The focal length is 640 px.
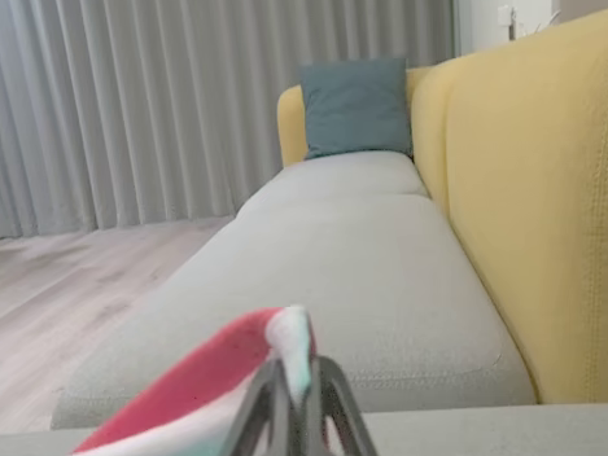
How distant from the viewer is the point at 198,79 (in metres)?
3.875

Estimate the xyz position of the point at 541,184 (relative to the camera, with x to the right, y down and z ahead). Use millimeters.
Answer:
(243, -43, 673)

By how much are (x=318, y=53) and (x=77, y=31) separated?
1.407 m

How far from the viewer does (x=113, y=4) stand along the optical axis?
151.21 inches

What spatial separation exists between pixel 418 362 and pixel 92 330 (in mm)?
1577

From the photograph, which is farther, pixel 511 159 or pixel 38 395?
pixel 38 395

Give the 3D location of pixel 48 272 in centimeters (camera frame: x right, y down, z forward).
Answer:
(-121.2, 21.2, 300.7)

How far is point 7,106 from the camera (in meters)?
3.993

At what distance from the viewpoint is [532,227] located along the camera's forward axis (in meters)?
0.715

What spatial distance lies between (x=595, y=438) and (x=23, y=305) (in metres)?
2.429

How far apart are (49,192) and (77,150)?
328 mm

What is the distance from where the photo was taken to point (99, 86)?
392.0cm

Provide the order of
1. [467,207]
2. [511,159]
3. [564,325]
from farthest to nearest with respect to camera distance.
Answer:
[467,207] > [511,159] > [564,325]

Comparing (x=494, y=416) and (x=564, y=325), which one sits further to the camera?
(x=564, y=325)

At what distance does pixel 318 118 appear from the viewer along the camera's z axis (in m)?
2.875

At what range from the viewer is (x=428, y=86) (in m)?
2.218

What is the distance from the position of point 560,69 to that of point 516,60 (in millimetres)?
274

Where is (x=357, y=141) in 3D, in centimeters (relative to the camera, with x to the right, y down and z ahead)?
(22.4, -35.8, 281.4)

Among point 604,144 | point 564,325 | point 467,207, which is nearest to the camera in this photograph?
point 604,144

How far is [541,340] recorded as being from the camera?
2.224ft

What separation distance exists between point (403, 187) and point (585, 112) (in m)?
1.235

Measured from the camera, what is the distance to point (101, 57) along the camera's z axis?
3896mm

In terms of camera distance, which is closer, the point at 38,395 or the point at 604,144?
the point at 604,144
